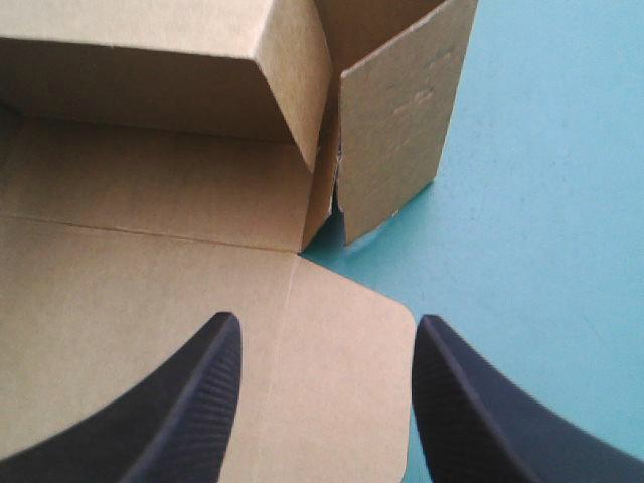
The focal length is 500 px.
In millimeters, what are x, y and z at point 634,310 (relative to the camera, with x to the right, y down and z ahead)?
(225, 67, 361)

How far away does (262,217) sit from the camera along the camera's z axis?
402 millimetres

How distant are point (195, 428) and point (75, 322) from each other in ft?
1.112

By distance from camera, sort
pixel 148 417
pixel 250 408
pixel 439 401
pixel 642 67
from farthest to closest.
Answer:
pixel 642 67 > pixel 250 408 > pixel 439 401 > pixel 148 417

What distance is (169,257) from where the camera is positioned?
39.4 cm

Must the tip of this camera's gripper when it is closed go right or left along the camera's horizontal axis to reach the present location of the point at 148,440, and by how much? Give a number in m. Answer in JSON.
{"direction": "left", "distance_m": 0.025}

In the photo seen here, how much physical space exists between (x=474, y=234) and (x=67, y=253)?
1.052 ft

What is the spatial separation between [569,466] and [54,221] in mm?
421

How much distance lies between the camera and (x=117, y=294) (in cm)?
38.5

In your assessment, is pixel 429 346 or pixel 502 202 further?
pixel 502 202

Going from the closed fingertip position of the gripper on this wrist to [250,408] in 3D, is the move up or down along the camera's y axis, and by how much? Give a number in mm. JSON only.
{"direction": "down", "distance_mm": 101}

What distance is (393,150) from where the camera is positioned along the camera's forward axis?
12.08 inches

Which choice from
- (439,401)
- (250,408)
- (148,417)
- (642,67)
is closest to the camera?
(148,417)

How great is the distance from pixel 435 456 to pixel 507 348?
280 millimetres

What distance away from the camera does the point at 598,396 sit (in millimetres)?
340

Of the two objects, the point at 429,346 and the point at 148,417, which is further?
the point at 429,346

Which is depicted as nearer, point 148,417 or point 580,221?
point 148,417

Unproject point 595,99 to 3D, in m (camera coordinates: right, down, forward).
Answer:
(0.235, -0.102, 0.430)

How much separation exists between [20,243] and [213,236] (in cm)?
15.3

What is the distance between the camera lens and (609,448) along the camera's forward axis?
0.069 meters

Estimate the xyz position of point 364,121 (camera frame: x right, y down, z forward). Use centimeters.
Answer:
(2.3, -5.0, 25.7)

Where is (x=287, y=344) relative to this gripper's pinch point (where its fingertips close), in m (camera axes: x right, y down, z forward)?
(-0.026, 0.061, 0.244)

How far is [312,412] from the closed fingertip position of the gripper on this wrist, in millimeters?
248

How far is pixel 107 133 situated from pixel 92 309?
0.484ft

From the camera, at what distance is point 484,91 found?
44.0cm

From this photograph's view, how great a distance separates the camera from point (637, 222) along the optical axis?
0.386 meters

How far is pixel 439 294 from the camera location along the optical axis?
0.374m
